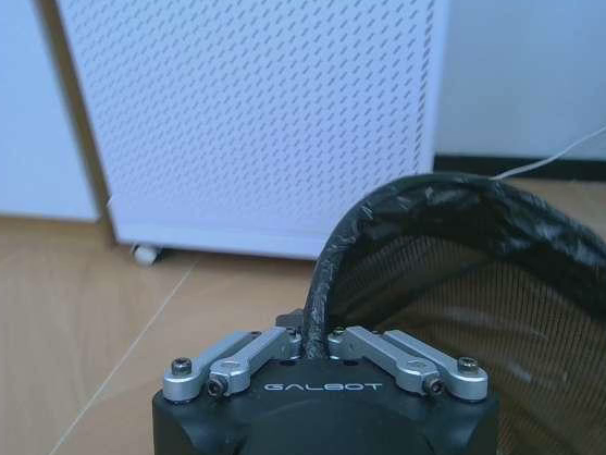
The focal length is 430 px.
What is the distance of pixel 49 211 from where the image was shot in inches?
33.28

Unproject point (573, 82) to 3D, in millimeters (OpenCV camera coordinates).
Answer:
(619, -332, 988)

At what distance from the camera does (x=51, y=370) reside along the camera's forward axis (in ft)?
1.968

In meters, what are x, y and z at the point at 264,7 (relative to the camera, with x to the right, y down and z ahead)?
(-0.050, -0.287, 0.551)

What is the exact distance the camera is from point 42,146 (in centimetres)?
76.7

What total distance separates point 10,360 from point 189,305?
272 millimetres

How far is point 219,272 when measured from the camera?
0.798 metres

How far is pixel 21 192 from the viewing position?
0.836m

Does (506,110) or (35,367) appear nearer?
(35,367)

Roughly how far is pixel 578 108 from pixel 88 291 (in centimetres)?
113.2

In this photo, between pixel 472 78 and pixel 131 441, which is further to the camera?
pixel 472 78

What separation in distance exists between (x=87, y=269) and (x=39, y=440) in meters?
0.369

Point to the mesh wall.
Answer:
(482, 316)

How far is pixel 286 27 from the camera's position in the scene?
558 millimetres

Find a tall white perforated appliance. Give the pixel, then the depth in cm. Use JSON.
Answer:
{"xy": [264, 87], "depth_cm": 60.2}

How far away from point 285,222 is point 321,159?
0.128 metres

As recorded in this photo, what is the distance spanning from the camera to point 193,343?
0.641 m

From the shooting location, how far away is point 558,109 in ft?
3.353
